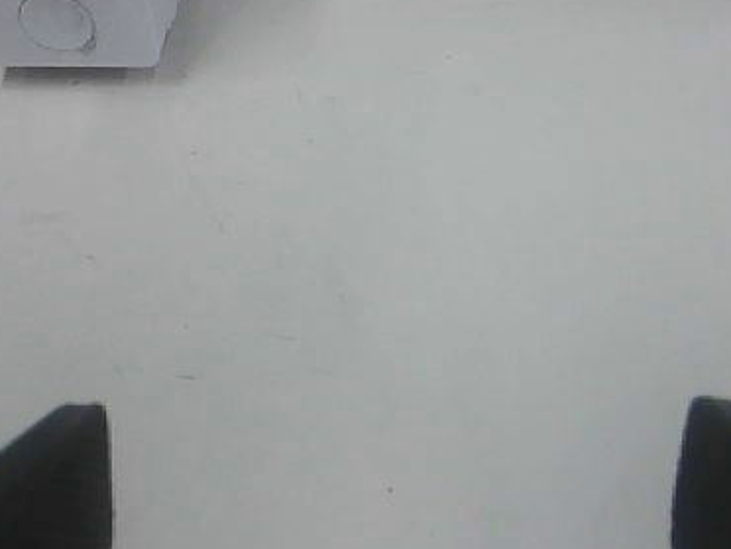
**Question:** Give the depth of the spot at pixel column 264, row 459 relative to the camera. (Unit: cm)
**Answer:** 39.5 cm

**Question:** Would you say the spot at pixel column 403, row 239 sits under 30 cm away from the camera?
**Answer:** nope

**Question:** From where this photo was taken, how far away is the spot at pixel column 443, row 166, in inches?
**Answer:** 19.4 in

